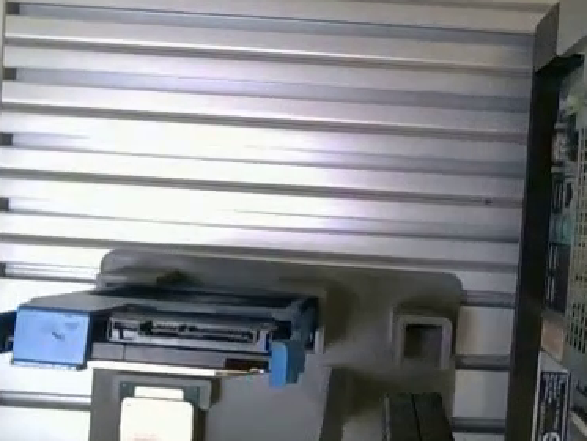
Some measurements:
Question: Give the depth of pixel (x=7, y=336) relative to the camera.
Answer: About 23.4 cm

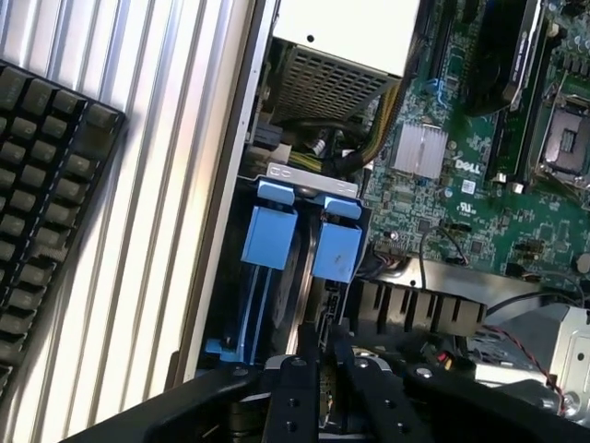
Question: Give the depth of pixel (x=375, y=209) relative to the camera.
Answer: About 32.4 cm

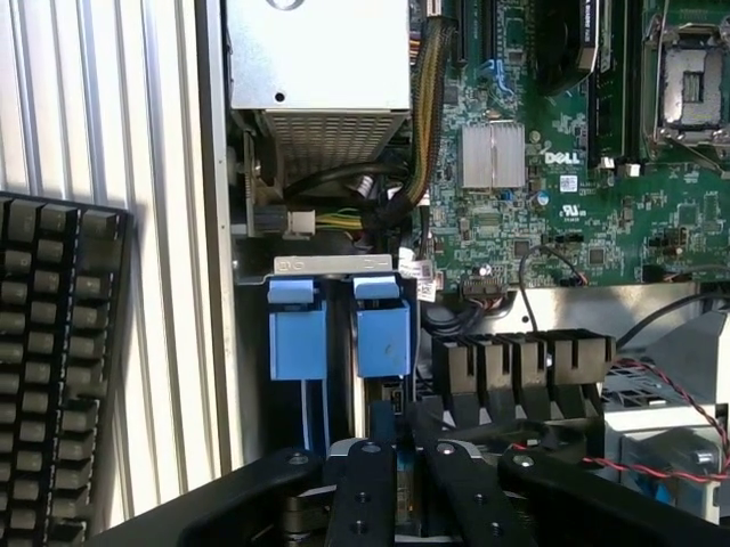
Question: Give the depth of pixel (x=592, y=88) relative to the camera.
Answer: About 31.5 cm

